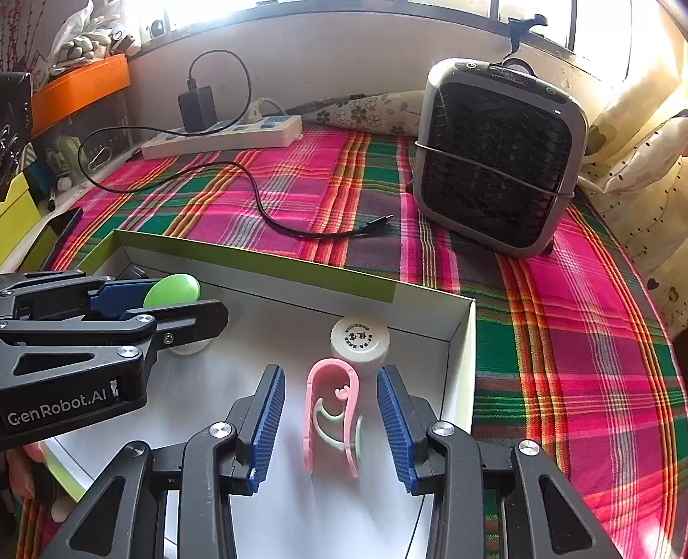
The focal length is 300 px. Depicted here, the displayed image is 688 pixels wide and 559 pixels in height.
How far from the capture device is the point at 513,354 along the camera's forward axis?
5.73 inches

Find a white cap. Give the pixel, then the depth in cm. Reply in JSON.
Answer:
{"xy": [359, 340], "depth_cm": 12.8}

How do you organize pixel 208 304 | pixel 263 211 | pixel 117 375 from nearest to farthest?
pixel 117 375
pixel 208 304
pixel 263 211

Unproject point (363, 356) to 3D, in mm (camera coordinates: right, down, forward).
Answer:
(9, 33, 122)

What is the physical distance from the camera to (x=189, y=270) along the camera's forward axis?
0.171 meters

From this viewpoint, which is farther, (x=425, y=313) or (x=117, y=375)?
(x=425, y=313)

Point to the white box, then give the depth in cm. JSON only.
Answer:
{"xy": [465, 361], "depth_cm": 11.1}

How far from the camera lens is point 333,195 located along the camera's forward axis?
25.5 centimetres

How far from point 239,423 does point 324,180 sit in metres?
0.243

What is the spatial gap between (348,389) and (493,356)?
8.7 cm

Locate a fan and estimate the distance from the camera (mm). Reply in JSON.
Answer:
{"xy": [498, 165], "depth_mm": 163}

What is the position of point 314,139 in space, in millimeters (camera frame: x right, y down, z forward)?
(-37, -190, 367)

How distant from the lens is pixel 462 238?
0.708 feet

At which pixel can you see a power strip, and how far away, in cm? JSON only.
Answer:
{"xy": [225, 138], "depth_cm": 34.2}

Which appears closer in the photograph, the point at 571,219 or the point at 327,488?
the point at 327,488

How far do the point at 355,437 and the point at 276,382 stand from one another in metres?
0.039

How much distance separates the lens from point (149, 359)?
8.0cm

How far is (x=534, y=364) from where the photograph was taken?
0.140 meters

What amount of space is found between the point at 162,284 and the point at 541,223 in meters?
0.234

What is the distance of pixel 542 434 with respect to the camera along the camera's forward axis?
11.1 cm

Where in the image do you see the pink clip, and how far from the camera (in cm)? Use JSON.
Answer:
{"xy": [333, 409], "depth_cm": 11.2}

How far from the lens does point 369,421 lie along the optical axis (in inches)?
4.70
